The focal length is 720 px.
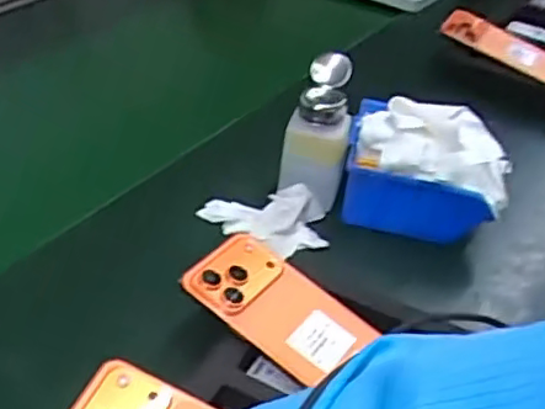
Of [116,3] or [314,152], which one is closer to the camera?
[314,152]

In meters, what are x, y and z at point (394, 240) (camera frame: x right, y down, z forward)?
(0.106, 0.032, 0.628)

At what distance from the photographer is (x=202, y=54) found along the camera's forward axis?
1.511 metres

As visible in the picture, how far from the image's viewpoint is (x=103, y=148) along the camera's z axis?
74.29 inches

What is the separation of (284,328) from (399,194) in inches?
6.85

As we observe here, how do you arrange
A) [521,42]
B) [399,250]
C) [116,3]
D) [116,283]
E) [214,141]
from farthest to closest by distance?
[116,3], [521,42], [214,141], [399,250], [116,283]

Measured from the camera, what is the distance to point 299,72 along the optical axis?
150.4 cm

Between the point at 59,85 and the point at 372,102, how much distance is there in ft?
3.536

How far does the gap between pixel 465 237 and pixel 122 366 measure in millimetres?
332

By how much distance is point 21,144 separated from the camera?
1.776 m

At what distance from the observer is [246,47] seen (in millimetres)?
1447

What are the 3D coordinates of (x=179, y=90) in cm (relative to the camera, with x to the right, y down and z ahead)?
(-21.4, -26.0, 166.2)

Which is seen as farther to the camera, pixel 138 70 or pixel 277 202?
pixel 138 70

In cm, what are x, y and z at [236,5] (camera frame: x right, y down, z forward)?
(-6.2, -34.4, 126.3)

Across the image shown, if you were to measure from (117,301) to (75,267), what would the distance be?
0.043 meters

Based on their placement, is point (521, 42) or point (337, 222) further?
point (521, 42)

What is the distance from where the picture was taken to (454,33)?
0.838 metres

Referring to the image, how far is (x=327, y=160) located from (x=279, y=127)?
8.2 cm

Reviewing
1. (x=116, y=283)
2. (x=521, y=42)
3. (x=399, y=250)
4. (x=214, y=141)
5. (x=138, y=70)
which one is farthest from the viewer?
(x=138, y=70)

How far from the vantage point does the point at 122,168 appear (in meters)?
1.978

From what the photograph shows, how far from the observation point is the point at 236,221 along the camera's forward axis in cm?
61.3

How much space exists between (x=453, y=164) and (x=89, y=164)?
1.504 m

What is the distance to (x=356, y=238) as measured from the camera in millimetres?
627
